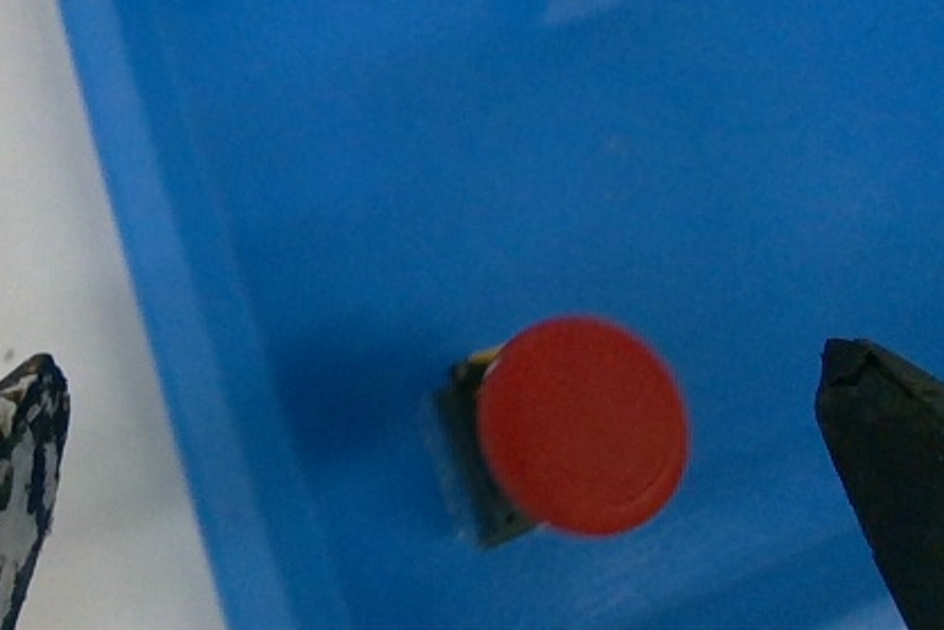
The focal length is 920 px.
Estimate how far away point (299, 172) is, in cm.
25.9
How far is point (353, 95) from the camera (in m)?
0.270
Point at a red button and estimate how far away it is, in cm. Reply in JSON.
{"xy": [583, 423], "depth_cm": 16.6}
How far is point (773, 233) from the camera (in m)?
0.265
